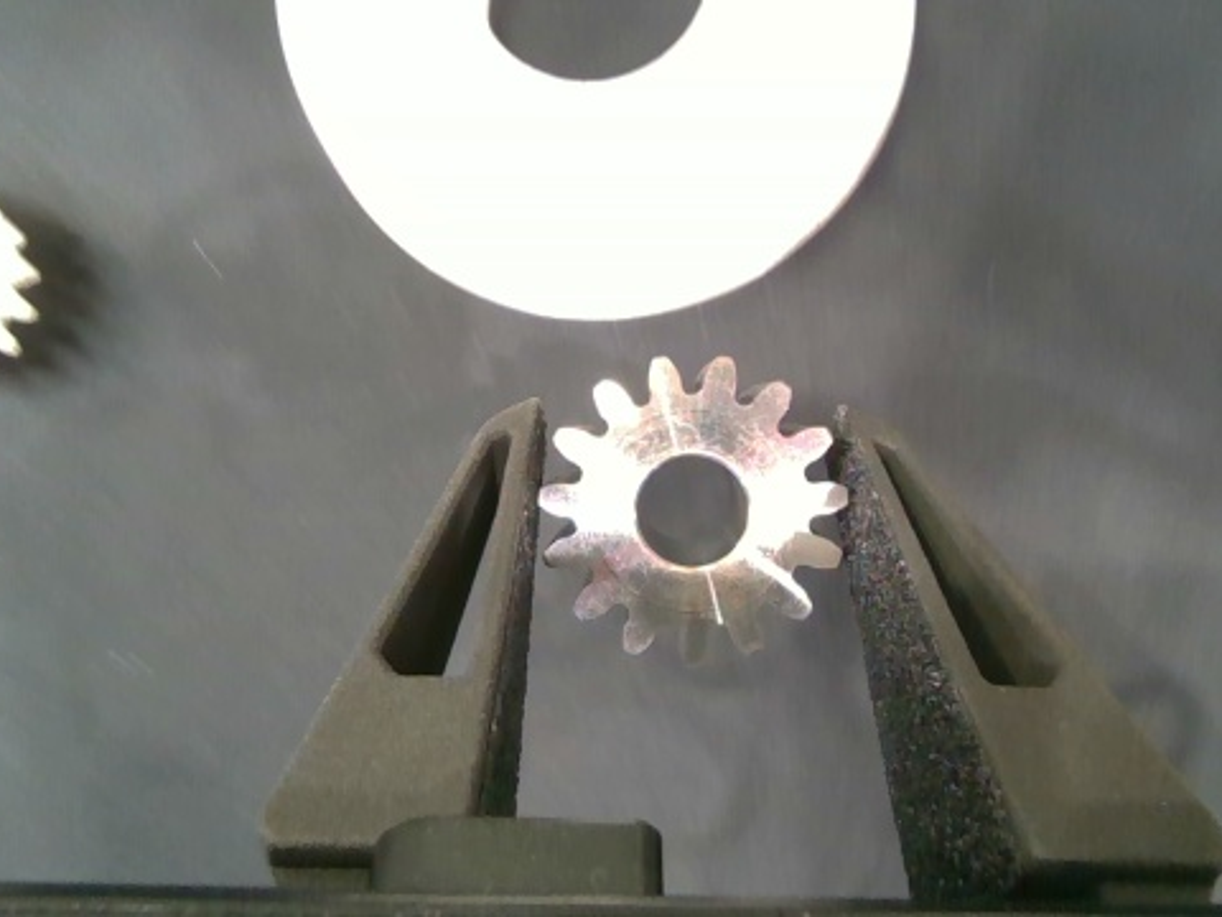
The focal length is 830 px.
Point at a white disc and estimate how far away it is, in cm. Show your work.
Location: (596, 199)
Opposite edges: (332, 159), (871, 159)
Span in pixels = 871 − 332 = 539 px
Real span ≈ 12.0 cm
Distance from the camera = focal length × real span ÷ span in pixels = 830 × 12.0 ÷ 539 = 18.5 cm
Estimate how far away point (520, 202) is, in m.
0.185
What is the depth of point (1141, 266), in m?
0.184
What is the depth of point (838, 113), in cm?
18.1
